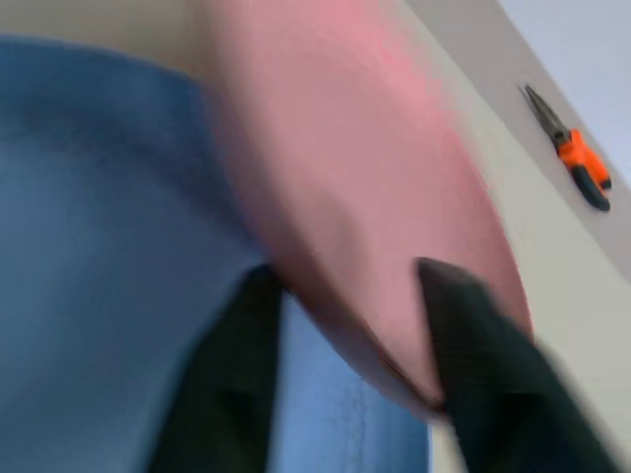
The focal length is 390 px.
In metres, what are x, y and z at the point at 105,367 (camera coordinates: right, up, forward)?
(-0.055, -0.033, 0.101)

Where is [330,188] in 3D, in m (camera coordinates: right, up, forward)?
(0.006, 0.019, 0.145)

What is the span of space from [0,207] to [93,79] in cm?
4.9

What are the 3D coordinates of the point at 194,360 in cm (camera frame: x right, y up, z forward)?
(-2.2, -2.2, 7.0)

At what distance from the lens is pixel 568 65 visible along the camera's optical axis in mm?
456

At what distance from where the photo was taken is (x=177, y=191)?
0.128 m

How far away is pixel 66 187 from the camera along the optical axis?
107 mm

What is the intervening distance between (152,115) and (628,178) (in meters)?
0.628

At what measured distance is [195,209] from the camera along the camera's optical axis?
0.130 m

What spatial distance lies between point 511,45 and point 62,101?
1.521ft

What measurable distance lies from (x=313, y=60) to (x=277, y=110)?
43 millimetres

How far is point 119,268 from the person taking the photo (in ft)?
0.362

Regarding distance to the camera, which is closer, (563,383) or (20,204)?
(563,383)

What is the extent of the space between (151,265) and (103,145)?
1.58 inches

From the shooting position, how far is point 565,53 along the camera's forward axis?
0.449 meters

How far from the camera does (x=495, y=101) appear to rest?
0.349 metres

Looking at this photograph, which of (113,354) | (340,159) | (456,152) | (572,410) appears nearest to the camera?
(572,410)

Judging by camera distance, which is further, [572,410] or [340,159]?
[340,159]

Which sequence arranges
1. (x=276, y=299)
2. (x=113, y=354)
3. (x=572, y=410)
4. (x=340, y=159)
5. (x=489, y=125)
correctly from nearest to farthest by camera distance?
(x=572, y=410) < (x=276, y=299) < (x=113, y=354) < (x=340, y=159) < (x=489, y=125)

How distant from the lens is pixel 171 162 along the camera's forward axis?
13.0cm

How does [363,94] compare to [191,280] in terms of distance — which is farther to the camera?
[363,94]

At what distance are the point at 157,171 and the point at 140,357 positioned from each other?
2.29 inches

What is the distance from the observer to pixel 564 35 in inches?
17.22
